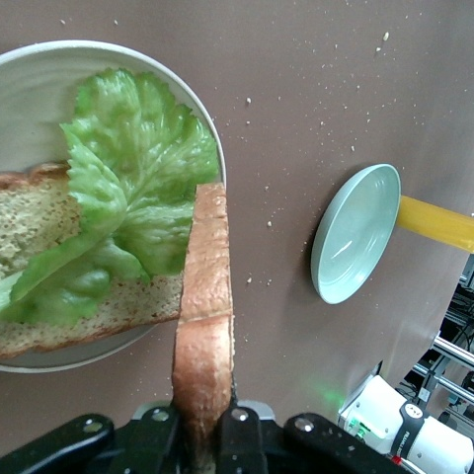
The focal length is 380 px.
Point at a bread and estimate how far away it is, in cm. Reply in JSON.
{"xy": [203, 345], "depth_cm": 12.8}
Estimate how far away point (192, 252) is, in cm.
16.7
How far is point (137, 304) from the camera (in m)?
0.266
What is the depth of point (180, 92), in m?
0.250
